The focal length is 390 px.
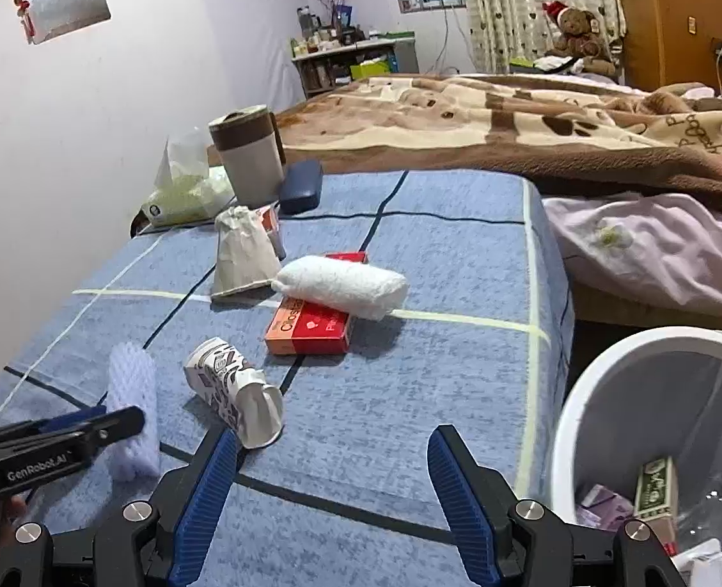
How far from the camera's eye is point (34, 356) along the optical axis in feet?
1.17

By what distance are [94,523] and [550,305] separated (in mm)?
379

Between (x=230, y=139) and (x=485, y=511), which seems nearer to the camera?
(x=485, y=511)

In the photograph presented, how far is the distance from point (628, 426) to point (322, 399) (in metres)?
0.23

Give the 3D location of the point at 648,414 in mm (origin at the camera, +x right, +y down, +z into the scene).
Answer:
(224, 83, 232)

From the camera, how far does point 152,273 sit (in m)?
0.44

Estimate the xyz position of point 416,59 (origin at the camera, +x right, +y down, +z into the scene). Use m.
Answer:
(0.414, -1.636, 2.384)

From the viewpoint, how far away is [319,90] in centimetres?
244.1

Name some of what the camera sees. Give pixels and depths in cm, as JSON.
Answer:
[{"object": "white trash bin", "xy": [625, 360], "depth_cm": 21.7}]

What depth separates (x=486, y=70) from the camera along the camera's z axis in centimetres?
222.3

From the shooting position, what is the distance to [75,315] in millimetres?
407

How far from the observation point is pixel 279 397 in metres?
0.23

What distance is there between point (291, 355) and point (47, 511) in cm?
23.0

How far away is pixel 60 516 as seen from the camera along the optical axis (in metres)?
0.18

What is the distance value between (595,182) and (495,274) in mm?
367

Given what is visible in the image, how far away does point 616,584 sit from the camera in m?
0.05

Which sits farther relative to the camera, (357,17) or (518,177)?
(357,17)

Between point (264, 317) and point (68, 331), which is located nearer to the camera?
point (264, 317)
